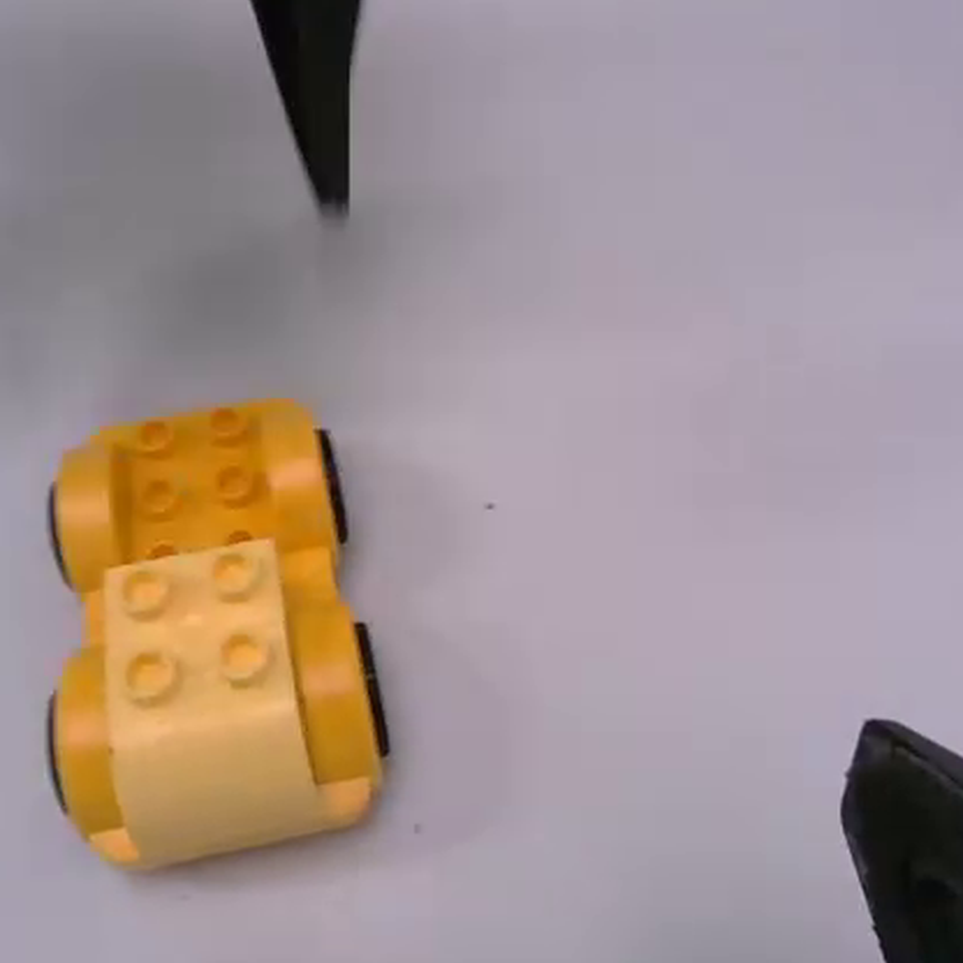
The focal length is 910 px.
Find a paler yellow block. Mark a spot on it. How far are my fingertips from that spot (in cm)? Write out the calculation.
Where the fingertips would meet: pixel (405, 778), depth ≈ 9.5 cm
Paler yellow block: pixel (209, 716), depth ≈ 15.1 cm
Ahead = object depth − fingertip depth = 15.1 − 9.5 = 5.6 cm
Right of the fingertips ≈ -3.2 cm
Down from the fingertips ≈ 1.0 cm
Straight-line distance = √(ahead² + right² + down²) = √(5.6² + (-3.2)² + 1.0²) = 6.5 cm
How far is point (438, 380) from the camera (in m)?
0.240
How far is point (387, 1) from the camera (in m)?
0.341
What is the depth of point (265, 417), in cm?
19.8
